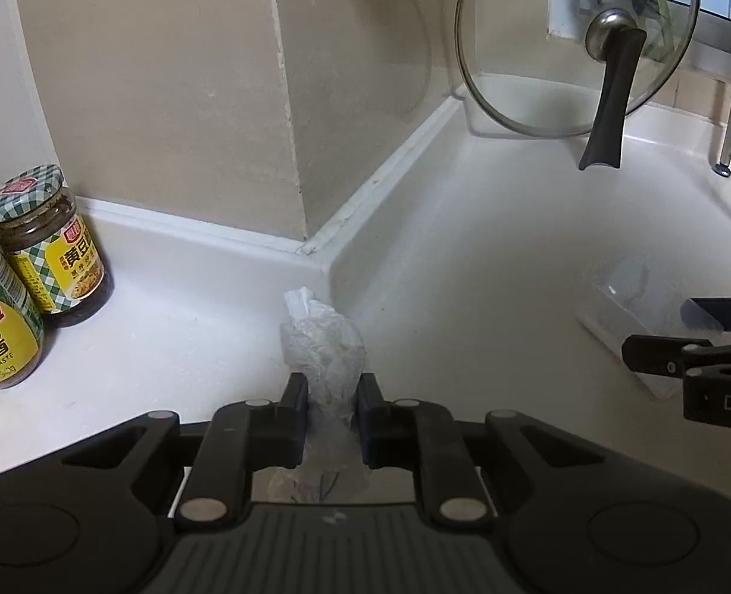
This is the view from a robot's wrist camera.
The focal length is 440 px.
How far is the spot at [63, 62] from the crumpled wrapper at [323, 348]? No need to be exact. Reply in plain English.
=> That's roughly 25 centimeters.
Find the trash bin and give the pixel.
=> I can't find the trash bin in this picture.
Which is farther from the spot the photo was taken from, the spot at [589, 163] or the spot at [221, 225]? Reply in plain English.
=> The spot at [589, 163] is further.
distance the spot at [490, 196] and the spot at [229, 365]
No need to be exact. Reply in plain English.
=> It's about 26 centimeters.
